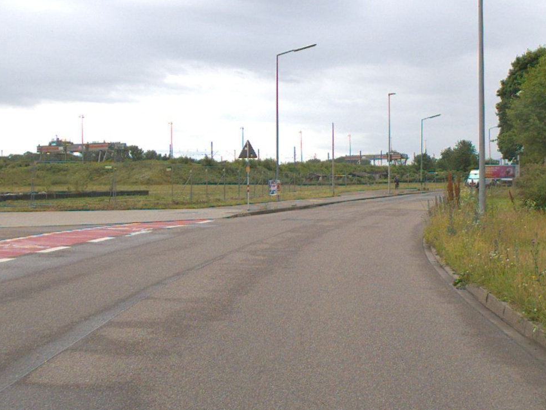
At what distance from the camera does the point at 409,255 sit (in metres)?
16.3

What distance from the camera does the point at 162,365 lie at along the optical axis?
22.9ft

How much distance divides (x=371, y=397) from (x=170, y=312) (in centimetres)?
403

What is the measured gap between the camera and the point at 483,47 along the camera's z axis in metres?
21.8

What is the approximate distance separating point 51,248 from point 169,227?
254 inches

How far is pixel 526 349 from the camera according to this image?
7.65 m

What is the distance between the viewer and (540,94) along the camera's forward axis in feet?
171

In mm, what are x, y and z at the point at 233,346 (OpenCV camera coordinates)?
(-339, 1157, 7806)

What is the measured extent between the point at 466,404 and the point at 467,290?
5797 mm

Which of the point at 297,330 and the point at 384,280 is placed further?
the point at 384,280

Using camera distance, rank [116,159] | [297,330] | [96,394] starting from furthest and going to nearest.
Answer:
[116,159]
[297,330]
[96,394]

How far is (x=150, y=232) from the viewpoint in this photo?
72.8 feet

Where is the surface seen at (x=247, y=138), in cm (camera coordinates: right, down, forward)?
(-111, -272, 3864)

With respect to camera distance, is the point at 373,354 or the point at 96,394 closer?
the point at 96,394

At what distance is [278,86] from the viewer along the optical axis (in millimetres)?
53604

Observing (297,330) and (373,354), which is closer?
(373,354)

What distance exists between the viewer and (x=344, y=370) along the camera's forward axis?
6811 mm

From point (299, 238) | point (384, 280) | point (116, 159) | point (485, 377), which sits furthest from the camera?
point (116, 159)

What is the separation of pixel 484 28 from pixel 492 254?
1149 cm

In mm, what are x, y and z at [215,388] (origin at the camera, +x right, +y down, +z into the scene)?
(-392, 1193, 6214)

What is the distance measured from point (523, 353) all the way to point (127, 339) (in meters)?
3.41

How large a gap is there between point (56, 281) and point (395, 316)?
17.1 feet

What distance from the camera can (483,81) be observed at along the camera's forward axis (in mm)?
21843
